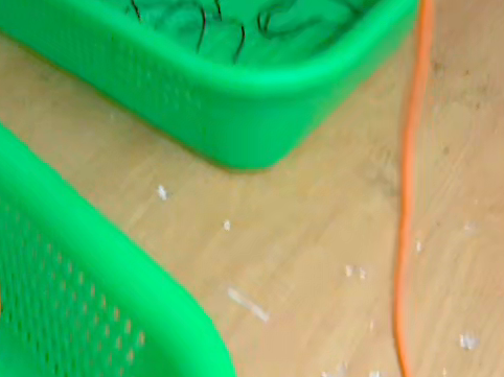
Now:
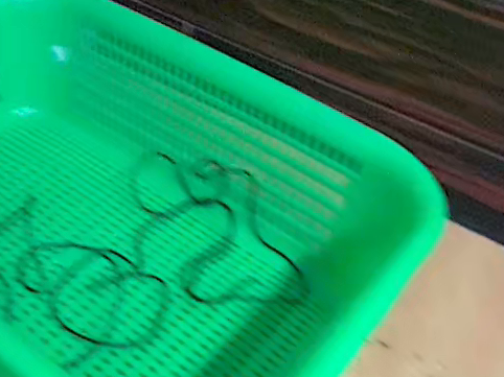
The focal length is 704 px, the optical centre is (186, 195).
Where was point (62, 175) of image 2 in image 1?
out of view
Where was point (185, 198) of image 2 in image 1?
out of view
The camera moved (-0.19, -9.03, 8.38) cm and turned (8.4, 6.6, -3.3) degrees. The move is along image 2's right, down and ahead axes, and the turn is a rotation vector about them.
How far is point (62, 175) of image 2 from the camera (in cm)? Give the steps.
In image 1: out of view, so can't triangulate
Estimated depth ~ 51.1 cm
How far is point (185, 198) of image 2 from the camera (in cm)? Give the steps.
In image 1: out of view, so can't triangulate
Estimated depth ~ 50.5 cm
